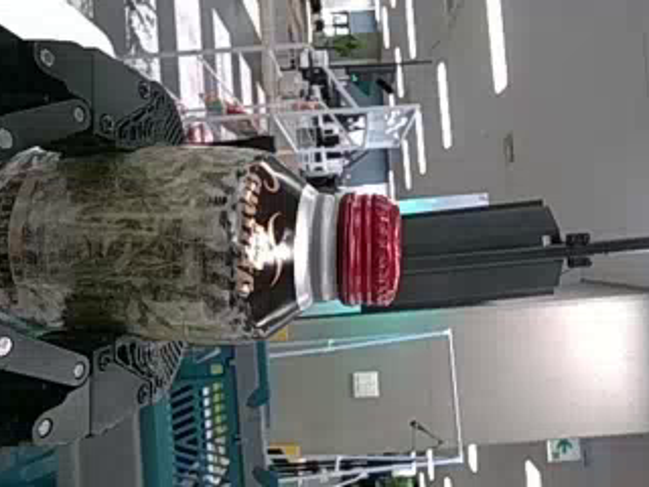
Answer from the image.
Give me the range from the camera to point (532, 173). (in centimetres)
363.3 centimetres
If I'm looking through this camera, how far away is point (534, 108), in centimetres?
354.2 centimetres
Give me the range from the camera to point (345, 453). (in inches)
88.3 inches
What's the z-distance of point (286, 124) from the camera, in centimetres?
193.3 centimetres
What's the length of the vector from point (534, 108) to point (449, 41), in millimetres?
2698 millimetres
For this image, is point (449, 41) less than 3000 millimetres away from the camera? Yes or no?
no
